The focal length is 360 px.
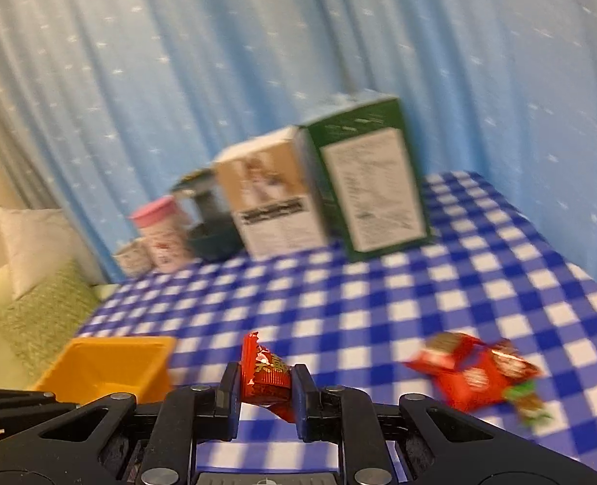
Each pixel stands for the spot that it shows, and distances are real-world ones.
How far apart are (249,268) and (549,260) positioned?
0.46m

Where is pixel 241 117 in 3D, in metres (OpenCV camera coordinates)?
(-0.134, -0.310, 0.850)

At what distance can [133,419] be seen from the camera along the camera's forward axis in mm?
76

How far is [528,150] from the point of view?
0.64 m

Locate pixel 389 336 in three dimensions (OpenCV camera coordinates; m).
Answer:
(0.096, 0.095, 0.360)

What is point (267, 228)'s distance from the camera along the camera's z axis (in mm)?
597

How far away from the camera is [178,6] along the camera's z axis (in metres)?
0.70

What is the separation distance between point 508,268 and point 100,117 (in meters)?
1.12

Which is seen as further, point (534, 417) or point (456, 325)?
point (456, 325)

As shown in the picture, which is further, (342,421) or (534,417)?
(534,417)

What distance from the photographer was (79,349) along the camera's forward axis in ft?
1.41

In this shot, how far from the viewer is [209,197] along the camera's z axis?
0.66 meters

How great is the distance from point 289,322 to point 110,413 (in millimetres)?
371

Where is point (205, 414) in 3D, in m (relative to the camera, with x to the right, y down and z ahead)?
(-0.023, 0.044, 0.083)

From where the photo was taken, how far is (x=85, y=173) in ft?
3.84

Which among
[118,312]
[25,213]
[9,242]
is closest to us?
[118,312]

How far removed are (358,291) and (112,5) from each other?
97.2cm

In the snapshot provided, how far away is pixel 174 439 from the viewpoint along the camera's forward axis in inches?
2.49

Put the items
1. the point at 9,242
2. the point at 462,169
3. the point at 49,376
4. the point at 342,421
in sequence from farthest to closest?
the point at 9,242 > the point at 462,169 > the point at 49,376 > the point at 342,421

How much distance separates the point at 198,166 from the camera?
95.4 centimetres

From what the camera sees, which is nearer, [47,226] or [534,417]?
[534,417]

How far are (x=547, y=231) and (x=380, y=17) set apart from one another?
22.84 inches

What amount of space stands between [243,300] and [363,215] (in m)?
0.21
